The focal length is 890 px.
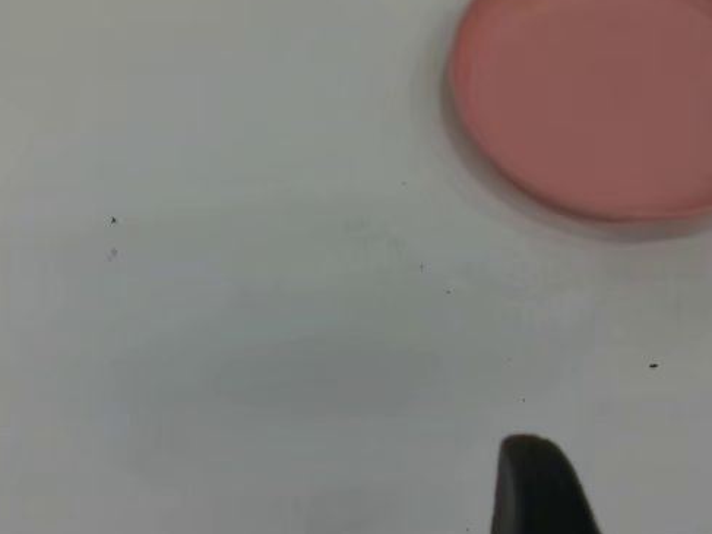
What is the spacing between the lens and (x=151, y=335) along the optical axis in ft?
1.460

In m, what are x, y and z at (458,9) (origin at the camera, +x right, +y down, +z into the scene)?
(0.062, -0.156, 0.553)

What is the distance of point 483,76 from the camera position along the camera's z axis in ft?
1.721

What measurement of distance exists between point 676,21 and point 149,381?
375mm

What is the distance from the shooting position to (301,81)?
52.4 cm

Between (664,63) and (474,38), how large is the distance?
0.369 ft

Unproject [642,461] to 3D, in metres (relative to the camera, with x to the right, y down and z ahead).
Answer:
(0.133, 0.091, 0.423)

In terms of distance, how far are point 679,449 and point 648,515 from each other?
0.120 ft

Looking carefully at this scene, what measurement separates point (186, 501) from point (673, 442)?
22.9 cm

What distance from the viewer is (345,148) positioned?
0.503 meters

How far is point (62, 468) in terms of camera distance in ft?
1.345

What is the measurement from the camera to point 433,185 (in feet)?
1.617

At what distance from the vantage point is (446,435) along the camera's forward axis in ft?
1.396

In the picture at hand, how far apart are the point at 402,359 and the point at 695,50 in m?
0.267

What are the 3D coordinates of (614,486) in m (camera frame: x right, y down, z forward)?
(0.119, 0.101, 0.417)

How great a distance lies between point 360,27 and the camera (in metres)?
0.545

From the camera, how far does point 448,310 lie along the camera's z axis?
457 millimetres

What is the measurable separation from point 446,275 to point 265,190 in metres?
0.109
